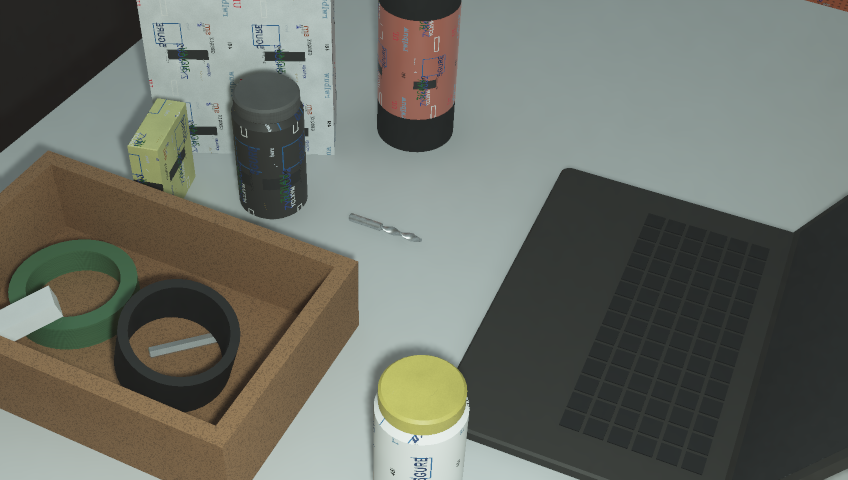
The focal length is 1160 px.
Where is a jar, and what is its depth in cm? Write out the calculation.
Pixel: (420, 421)
Opposite edges: (374, 417), (468, 417)
Span in the image = 468 - 374 = 94 px
Real span: about 6.2 cm
Depth = focal length * real span / span in the image = 1160 * 6.2 / 94 = 76.5 cm
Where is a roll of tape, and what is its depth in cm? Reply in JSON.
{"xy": [73, 261], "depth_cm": 98.8}
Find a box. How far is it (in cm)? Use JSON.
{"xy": [163, 149], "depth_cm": 99.9}
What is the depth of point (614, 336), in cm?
95.1
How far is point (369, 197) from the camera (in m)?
1.08
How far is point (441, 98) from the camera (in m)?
1.10
